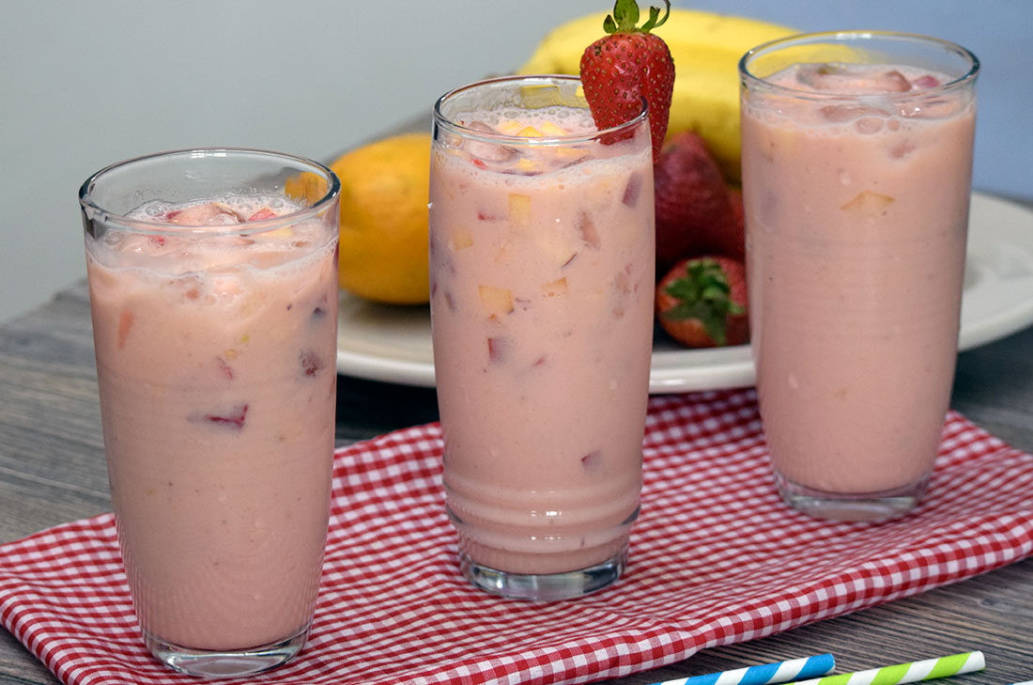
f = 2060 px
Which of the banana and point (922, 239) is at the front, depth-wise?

Point (922, 239) is in front.

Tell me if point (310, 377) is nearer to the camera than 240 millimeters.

no

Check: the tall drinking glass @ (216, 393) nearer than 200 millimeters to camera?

no

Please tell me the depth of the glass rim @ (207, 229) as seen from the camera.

I'd estimate 533 millimeters.

